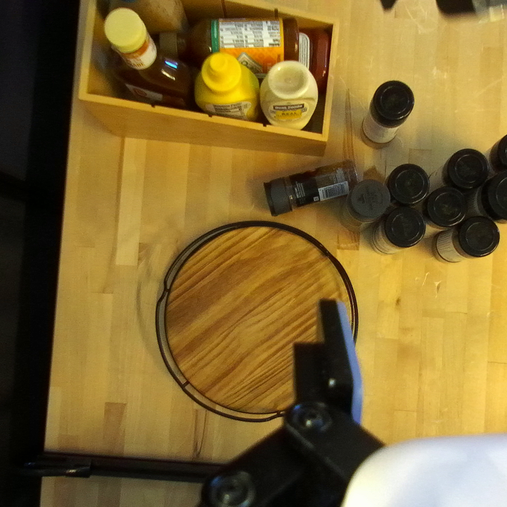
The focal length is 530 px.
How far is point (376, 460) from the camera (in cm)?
8.0
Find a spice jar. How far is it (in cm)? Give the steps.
Location: (466, 241)
Edges: (462, 222), (469, 258)
Span in pixels = √((469 − 462)² + (258 − 222)²) = 37 px
Real span ≈ 3.9 cm
Distance = focal length × real span ÷ span in pixels = 530 × 3.9 ÷ 37 = 55.9 cm
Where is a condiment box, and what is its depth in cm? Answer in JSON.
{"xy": [135, 119], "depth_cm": 60.4}
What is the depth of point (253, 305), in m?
0.646
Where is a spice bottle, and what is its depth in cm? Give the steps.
Location: (309, 187)
Edges: (267, 200), (357, 172)
Span in pixels = √((357 − 267)² + (200 − 172)²) = 94 px
Real span ≈ 11.5 cm
Distance = focal length × real span ÷ span in pixels = 530 × 11.5 ÷ 94 = 64.8 cm
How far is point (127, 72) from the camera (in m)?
0.537
